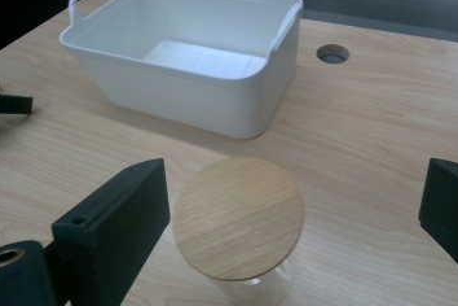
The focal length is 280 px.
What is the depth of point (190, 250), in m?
0.134
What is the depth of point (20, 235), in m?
0.279
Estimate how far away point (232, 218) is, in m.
0.142
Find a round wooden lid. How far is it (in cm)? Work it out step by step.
Pixel: (237, 215)
Edges: (238, 157), (238, 280)
Size in the image = 280 - 157 = 123 px
True size: about 6.6 cm
Depth = focal length * true size / size in the image = 280 * 6.6 / 123 = 15.0 cm
